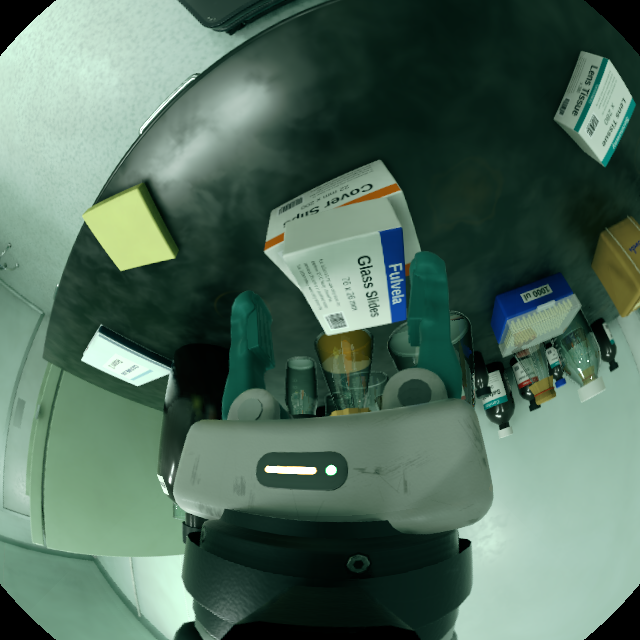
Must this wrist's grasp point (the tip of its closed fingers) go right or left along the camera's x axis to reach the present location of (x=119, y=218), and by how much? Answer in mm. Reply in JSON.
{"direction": "left", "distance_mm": 171}

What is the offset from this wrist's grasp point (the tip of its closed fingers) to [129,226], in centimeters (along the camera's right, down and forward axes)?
(-16.5, -6.1, 3.3)

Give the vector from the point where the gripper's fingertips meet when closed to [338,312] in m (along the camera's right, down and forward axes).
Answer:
(0.004, 0.011, 0.033)

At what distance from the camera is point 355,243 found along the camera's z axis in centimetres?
11.0

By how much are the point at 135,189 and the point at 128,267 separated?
9.2cm

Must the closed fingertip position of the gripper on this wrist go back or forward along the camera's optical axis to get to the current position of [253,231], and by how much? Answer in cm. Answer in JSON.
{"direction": "forward", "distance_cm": 7.0}

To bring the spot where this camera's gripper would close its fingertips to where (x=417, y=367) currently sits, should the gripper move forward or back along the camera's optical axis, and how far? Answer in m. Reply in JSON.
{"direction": "back", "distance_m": 0.050}

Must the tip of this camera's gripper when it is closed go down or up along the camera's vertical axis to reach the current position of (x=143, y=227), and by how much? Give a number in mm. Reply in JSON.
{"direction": "up", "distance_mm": 59}

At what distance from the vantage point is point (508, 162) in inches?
5.12

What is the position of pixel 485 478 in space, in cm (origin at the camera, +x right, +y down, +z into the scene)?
(2.9, 2.8, 3.1)

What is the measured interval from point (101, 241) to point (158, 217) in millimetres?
71

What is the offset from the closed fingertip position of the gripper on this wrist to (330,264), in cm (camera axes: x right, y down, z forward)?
(-0.2, -1.1, -0.1)

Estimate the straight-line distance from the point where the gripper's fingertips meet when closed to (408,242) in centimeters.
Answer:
6.3

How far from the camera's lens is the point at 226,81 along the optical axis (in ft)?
0.30

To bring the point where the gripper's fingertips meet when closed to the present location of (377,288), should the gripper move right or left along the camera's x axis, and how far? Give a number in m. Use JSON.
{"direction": "right", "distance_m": 0.025}

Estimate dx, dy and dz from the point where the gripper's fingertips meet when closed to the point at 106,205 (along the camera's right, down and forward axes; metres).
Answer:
(-0.178, -0.075, 0.011)

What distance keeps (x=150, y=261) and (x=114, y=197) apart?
0.235ft

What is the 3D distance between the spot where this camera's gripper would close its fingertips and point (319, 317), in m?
0.04

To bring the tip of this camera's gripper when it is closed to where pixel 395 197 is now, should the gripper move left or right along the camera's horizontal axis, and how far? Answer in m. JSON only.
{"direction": "right", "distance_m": 0.033}

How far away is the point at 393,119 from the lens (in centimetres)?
11.8
